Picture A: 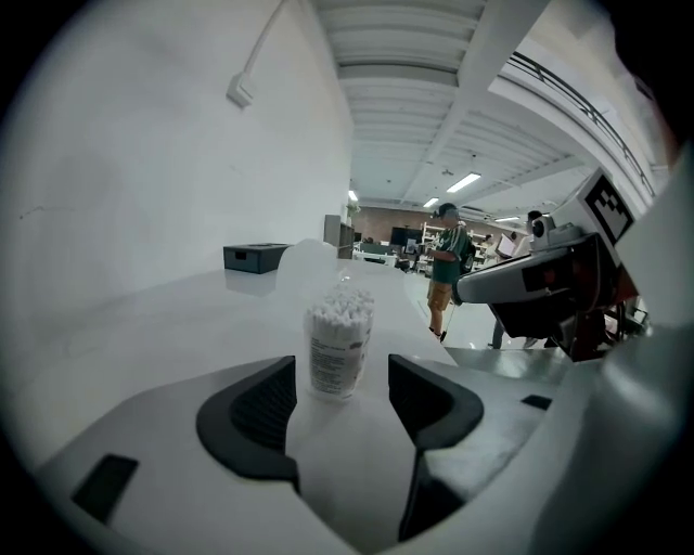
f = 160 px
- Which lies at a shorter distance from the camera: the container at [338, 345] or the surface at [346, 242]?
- the container at [338, 345]
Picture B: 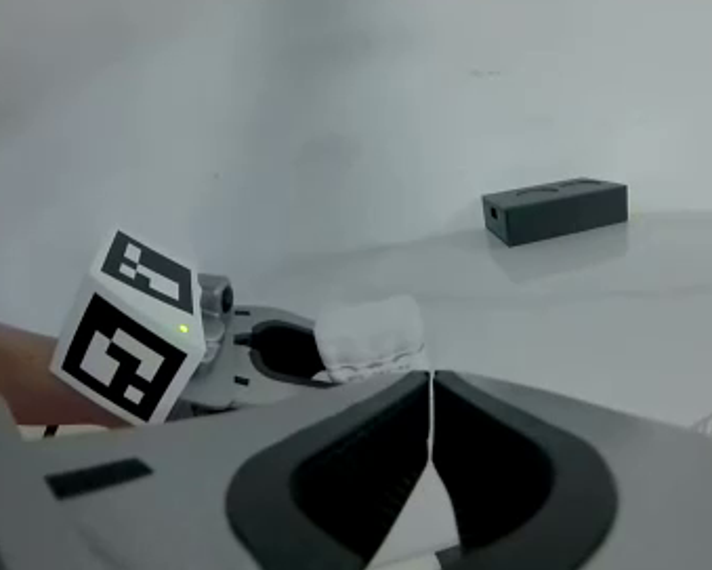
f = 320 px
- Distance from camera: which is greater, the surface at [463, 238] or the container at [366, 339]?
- Probably the surface at [463, 238].
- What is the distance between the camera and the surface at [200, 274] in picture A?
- Looks like 35.7 cm.
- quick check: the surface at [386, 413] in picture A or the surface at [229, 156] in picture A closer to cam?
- The surface at [386, 413] in picture A is nearer the lens.
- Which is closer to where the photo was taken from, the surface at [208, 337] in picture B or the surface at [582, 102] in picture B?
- Looks like the surface at [208, 337] in picture B.
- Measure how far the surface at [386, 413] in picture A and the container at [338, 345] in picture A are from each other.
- Somewhere around 6.9 cm.
